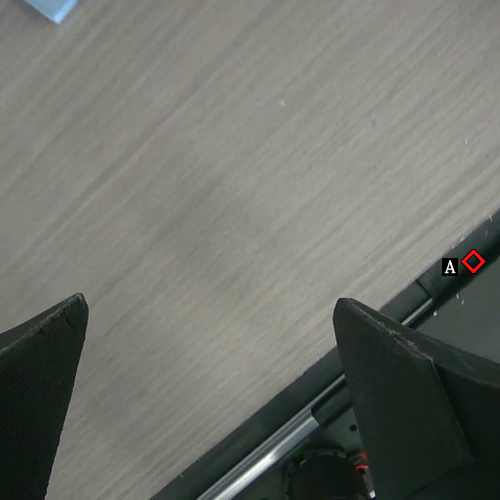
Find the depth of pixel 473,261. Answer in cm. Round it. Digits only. 33
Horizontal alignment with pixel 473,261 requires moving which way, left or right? right
